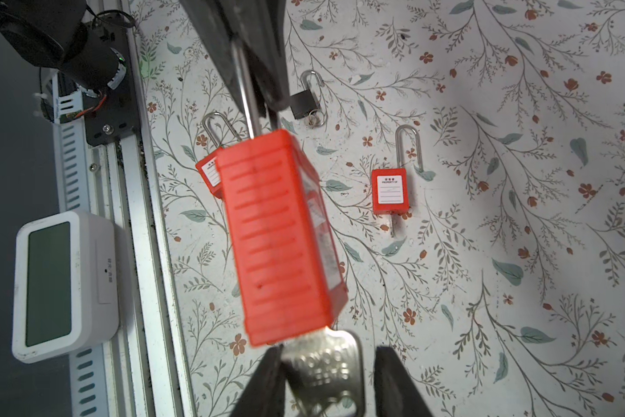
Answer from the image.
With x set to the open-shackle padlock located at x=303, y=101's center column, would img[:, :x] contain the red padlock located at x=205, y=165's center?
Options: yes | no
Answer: yes
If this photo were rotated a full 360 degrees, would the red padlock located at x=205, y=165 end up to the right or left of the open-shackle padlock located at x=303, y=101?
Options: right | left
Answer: left
